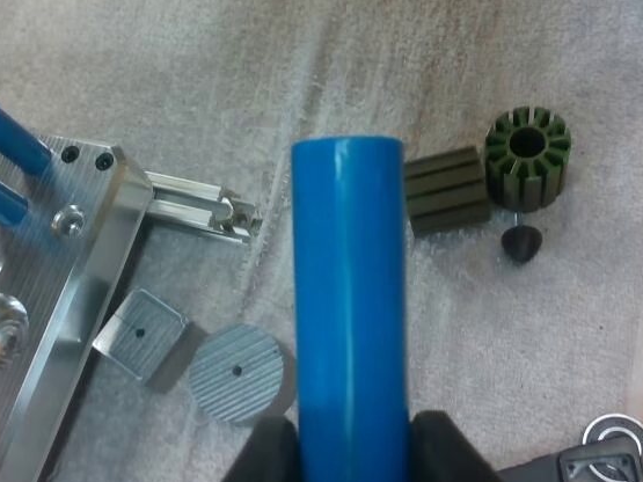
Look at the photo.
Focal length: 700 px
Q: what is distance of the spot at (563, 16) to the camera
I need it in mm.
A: approximately 406 mm
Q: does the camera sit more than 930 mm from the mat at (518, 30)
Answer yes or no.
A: no
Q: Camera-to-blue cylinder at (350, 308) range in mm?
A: approximately 90 mm
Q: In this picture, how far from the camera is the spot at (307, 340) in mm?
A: approximately 93 mm
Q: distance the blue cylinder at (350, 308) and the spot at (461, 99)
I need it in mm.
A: approximately 335 mm
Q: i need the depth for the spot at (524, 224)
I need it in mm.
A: approximately 369 mm
